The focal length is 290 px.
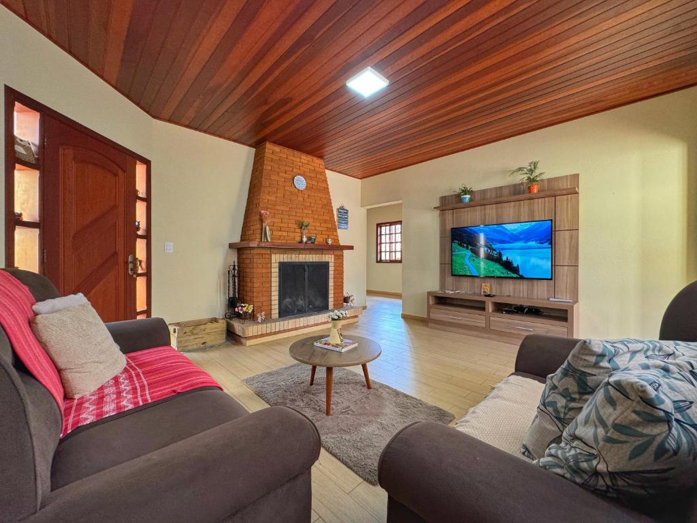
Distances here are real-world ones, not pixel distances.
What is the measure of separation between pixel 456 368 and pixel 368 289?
18.3ft

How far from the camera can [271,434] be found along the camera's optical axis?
769 millimetres

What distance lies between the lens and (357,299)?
5641 millimetres

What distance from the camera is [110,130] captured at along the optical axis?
259 centimetres

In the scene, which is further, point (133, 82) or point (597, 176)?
point (597, 176)

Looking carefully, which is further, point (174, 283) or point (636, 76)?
point (174, 283)

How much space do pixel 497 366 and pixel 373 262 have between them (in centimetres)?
558

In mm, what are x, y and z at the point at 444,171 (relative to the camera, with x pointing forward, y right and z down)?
(4449, 1474, -1390)

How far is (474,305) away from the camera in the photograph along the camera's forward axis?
4098 millimetres

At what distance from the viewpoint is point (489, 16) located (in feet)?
6.01

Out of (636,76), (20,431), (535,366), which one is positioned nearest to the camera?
(20,431)

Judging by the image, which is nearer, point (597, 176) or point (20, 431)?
point (20, 431)

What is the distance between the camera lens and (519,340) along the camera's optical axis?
3404 millimetres

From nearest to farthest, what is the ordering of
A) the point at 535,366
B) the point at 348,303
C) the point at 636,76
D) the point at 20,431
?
the point at 20,431 < the point at 535,366 < the point at 636,76 < the point at 348,303

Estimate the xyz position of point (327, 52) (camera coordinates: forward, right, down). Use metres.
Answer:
(2.13, -0.15, -1.55)

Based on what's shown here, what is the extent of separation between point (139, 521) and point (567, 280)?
4087mm

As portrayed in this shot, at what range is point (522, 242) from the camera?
144 inches

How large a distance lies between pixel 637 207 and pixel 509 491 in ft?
12.1

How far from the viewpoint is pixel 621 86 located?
265cm

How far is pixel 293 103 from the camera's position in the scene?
9.40 feet

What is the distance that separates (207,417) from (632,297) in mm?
3969

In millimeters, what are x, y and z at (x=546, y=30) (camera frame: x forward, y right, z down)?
(1938, 1328, -1552)

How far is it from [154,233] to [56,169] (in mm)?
1166
